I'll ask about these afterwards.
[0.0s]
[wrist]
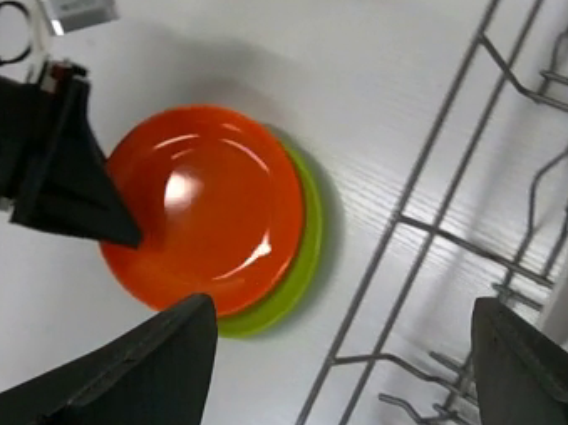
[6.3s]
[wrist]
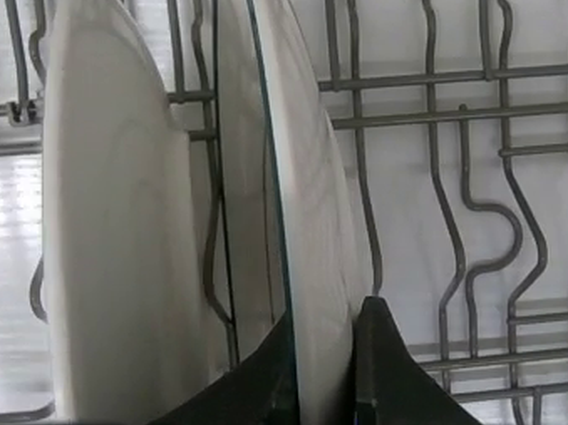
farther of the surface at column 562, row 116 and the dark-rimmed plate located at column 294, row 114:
surface at column 562, row 116
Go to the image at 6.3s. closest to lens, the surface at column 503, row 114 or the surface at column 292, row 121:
surface at column 292, row 121
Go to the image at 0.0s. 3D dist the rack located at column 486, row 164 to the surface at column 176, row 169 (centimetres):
22.6
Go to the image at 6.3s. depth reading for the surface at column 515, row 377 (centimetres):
26.5
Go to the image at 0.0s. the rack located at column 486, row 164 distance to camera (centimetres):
40.2
